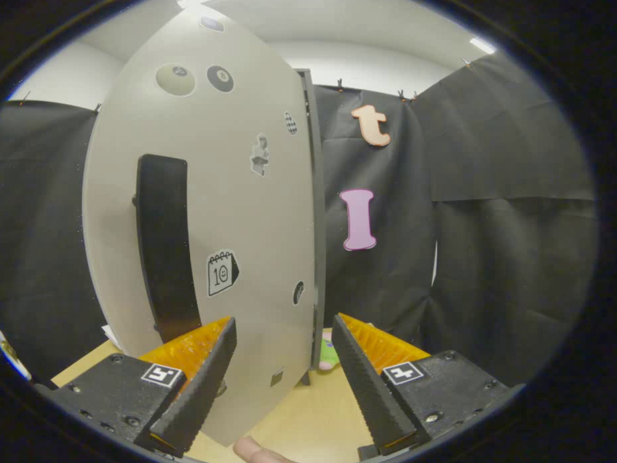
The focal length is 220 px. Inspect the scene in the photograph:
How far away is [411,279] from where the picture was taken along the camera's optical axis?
3.379 ft

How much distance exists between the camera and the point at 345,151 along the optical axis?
96.9 centimetres

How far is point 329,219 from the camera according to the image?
982mm

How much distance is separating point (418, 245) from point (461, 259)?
0.253 m

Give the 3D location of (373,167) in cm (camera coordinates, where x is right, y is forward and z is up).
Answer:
(32.1, 98.0, 35.3)

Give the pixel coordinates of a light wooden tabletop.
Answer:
[311, 412]

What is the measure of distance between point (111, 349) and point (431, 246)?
155.6 cm

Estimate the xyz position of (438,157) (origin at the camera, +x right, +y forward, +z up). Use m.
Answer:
(0.672, 0.904, 0.430)

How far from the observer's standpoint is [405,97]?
0.973m

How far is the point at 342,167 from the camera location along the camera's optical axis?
97.4cm

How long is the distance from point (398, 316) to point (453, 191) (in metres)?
0.784

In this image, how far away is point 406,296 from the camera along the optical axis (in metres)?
1.036

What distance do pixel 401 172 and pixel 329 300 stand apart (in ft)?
2.652

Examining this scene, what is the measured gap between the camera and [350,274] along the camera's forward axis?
1.013 meters

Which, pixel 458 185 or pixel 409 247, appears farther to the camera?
pixel 409 247

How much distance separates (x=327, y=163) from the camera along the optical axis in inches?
38.12
